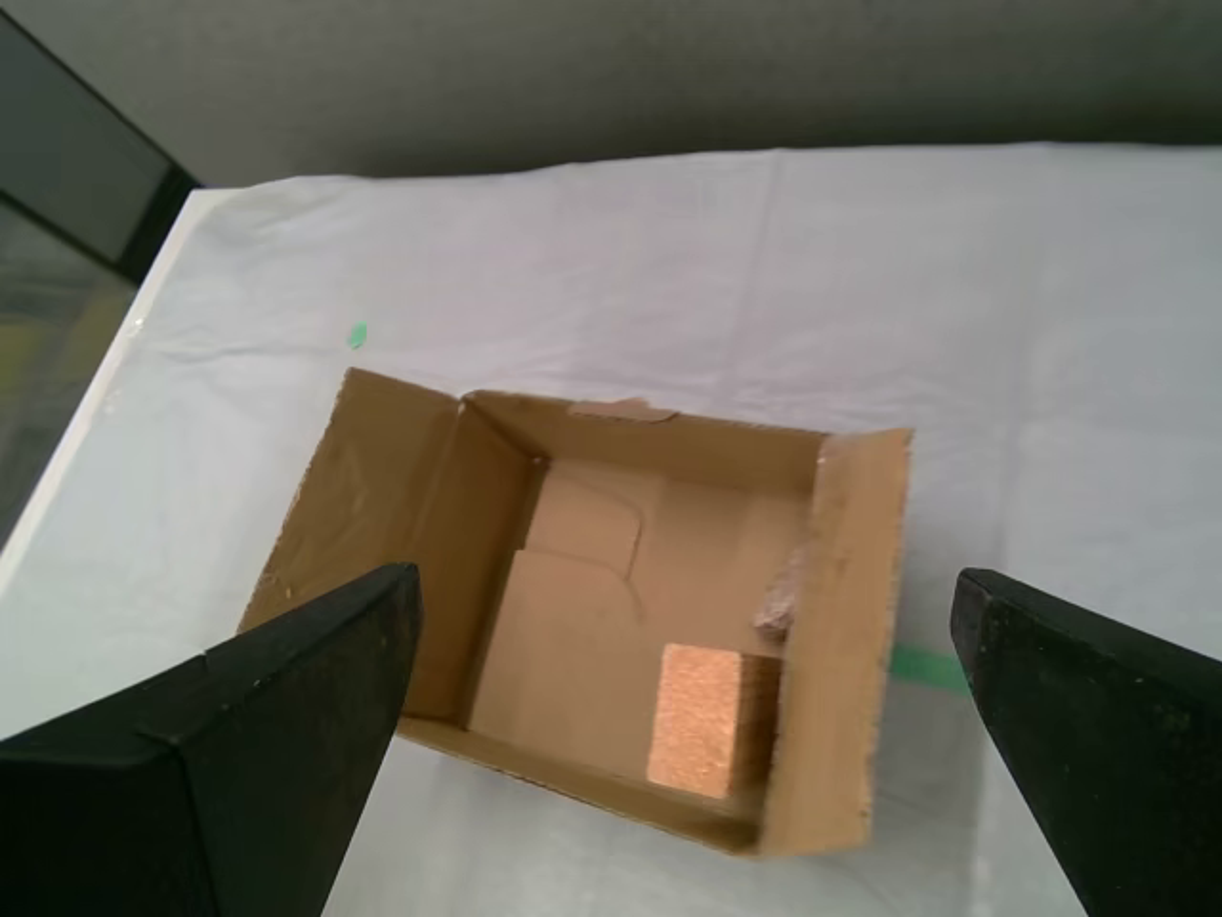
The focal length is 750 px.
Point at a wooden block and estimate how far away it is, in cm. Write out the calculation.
Location: (715, 717)
Edges: (705, 796), (725, 650)
Apparent span = √((725 - 705)² + (796 - 650)²) = 147 px
True span ≈ 6.1 cm
Distance = focal length · true span / apparent span = 750 · 6.1 / 147 = 31.1 cm
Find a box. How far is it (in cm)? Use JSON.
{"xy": [583, 535], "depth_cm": 50.7}
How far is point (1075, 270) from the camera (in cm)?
46.4
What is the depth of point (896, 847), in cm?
38.7
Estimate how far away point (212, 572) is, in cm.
61.3
